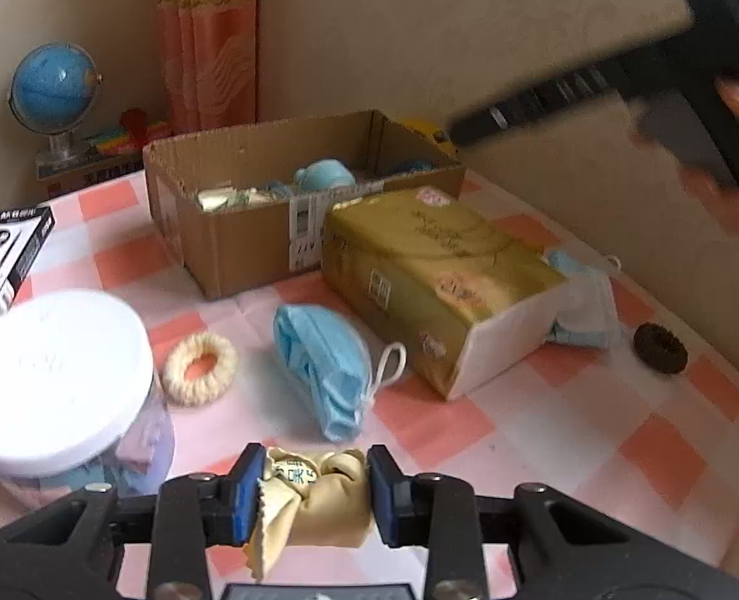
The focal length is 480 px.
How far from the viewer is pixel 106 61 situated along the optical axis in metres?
0.969

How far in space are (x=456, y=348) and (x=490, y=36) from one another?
0.394 m

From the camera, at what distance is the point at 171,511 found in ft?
0.256

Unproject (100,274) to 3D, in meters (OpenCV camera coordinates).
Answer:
(-0.204, -0.023, 0.322)

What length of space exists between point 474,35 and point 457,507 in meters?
0.525

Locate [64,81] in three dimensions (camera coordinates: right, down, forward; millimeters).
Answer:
(-627, -487, 779)

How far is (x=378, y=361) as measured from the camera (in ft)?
0.932

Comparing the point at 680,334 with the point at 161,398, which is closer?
the point at 161,398

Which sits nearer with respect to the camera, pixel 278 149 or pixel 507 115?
pixel 507 115

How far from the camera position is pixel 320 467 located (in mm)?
137

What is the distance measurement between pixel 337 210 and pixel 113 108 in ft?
3.577

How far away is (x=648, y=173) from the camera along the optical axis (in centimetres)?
37.4

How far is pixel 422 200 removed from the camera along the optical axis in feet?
1.060

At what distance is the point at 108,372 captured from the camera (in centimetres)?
16.8

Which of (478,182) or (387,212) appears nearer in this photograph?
(387,212)

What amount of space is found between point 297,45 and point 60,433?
2.556 feet

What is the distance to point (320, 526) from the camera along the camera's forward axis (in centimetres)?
13.0

